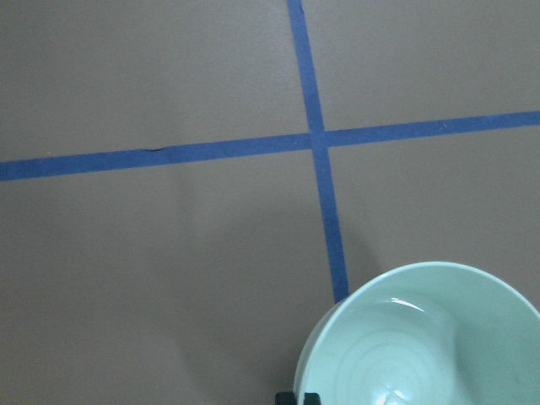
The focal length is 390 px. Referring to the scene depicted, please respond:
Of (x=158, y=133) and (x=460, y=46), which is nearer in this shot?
(x=158, y=133)

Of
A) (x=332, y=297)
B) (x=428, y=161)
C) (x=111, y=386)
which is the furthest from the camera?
(x=428, y=161)

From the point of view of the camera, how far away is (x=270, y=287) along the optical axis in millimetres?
221

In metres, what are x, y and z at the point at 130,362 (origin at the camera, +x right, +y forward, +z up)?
(-0.073, 0.204, -0.082)

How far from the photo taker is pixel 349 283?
0.23 m

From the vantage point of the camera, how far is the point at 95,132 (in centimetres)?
21.2

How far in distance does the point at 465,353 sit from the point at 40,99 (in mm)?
268

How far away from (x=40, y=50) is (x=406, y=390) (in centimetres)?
27.3

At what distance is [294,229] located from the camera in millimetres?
228

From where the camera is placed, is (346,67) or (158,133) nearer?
(158,133)

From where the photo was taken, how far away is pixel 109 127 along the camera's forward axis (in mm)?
213

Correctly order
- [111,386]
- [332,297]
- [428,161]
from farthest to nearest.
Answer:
1. [428,161]
2. [332,297]
3. [111,386]

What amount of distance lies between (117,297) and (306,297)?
0.10 m

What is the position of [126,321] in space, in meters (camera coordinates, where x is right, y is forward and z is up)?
(-0.075, 0.205, -0.061)

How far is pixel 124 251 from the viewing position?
20.9cm

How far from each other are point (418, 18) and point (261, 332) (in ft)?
0.73

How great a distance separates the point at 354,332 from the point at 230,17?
0.642 feet

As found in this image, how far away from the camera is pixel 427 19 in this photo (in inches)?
10.20

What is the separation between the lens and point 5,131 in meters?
0.20

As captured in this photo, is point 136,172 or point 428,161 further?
point 428,161

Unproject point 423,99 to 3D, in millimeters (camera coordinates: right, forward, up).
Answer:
(99, 253, 67)

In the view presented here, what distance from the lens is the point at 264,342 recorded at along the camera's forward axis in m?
0.22

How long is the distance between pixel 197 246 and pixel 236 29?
0.13 metres
